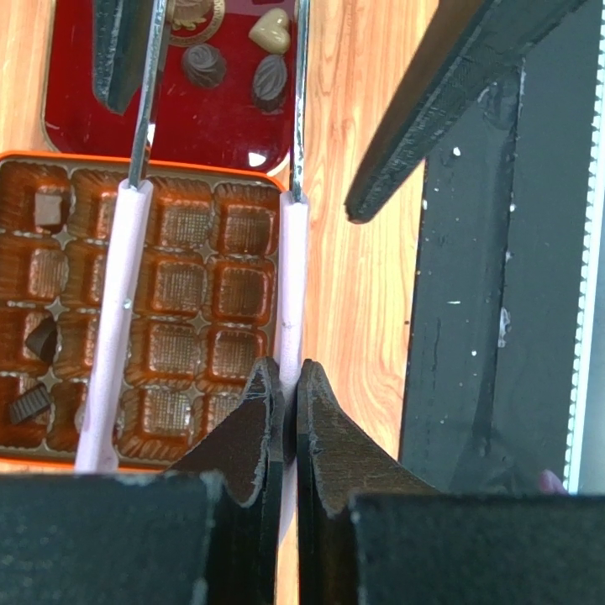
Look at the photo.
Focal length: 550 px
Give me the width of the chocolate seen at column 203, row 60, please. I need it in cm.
2.7 centimeters
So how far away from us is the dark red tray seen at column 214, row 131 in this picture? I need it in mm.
377 millimeters
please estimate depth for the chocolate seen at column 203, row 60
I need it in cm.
36.5 centimeters
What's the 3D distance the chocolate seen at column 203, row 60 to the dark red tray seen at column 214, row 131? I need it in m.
0.046 meters
